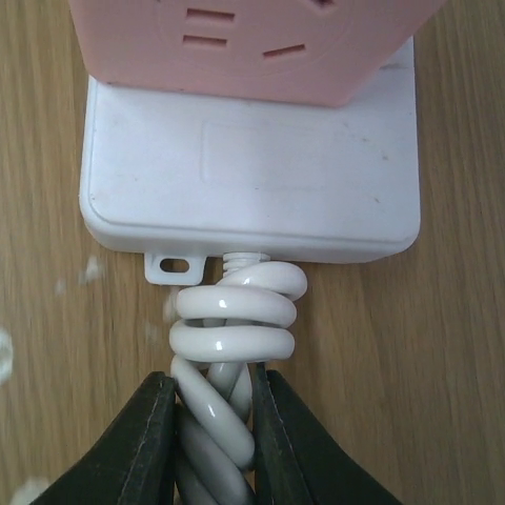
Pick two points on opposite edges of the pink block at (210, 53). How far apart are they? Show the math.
Physical span ≈ 5.9 cm
Edges: (82, 53), (392, 53)
Apparent span = 392 − 82 = 310 px
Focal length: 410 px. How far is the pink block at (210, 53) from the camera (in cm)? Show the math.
Distance from the camera = focal length × physical span ÷ apparent span = 410 × 5.9 ÷ 310 = 7.8 cm
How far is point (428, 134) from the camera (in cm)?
13.3
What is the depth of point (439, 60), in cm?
13.7
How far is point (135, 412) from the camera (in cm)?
7.4
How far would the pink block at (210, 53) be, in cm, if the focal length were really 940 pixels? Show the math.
Distance from the camera = focal length × physical span ÷ apparent span = 940 × 5.9 ÷ 310 = 17.9 cm
